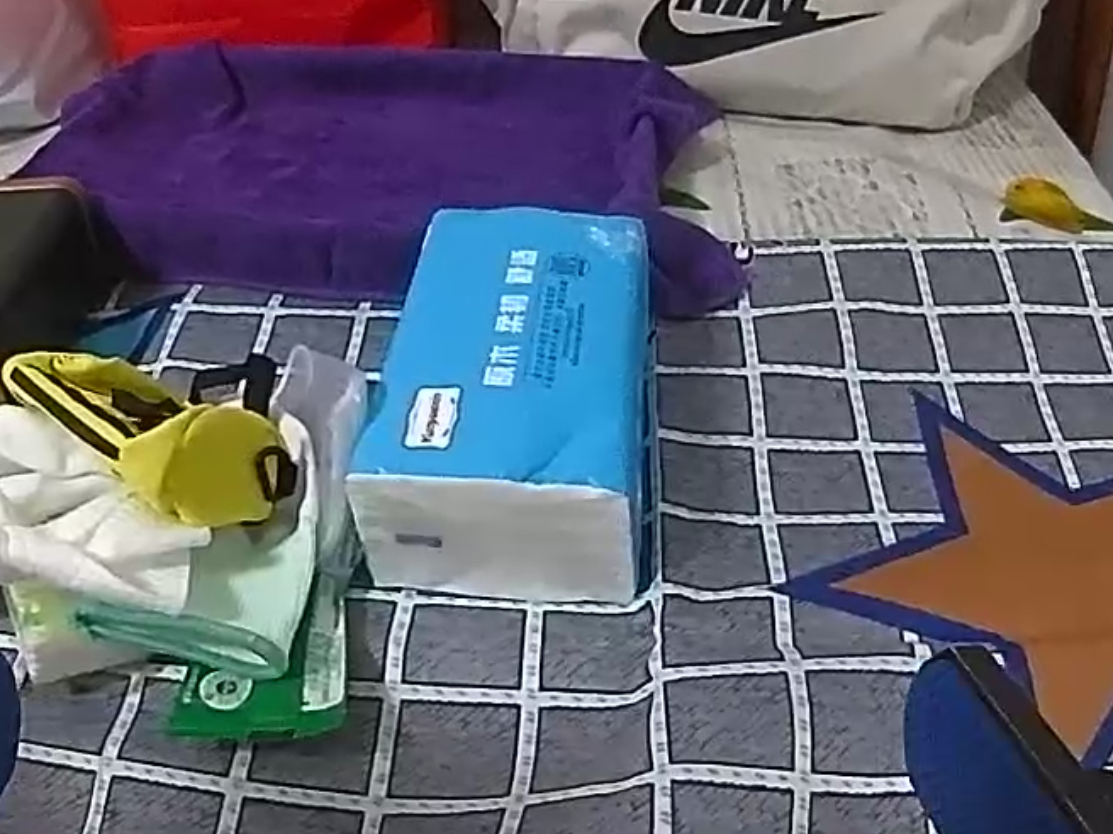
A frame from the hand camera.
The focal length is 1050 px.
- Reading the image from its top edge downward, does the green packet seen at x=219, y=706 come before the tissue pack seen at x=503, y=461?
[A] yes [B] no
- B
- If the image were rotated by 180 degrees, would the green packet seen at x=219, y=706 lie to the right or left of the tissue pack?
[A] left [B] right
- B
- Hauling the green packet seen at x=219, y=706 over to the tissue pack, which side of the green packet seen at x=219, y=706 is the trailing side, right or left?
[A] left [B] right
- A
